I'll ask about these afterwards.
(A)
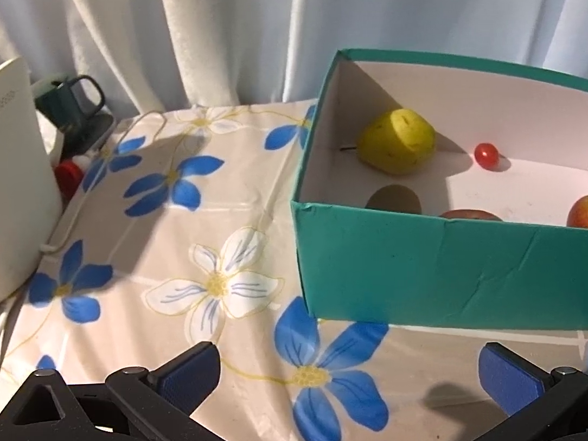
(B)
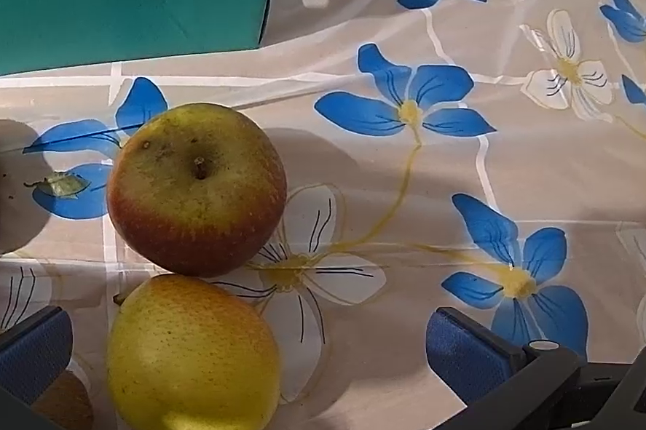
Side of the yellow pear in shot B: left.
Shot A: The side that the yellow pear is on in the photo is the right.
